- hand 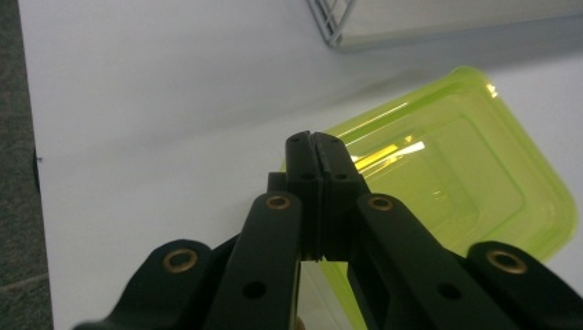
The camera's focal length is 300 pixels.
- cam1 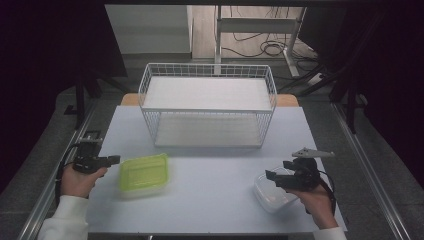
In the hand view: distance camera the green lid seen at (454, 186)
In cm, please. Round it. 21 cm
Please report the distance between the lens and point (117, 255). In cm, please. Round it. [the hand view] 15 cm
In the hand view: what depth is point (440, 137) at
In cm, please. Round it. 22 cm
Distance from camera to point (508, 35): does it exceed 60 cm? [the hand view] No
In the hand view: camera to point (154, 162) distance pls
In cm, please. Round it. 17 cm
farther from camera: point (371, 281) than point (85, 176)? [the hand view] No
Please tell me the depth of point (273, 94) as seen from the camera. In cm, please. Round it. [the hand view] 20 cm
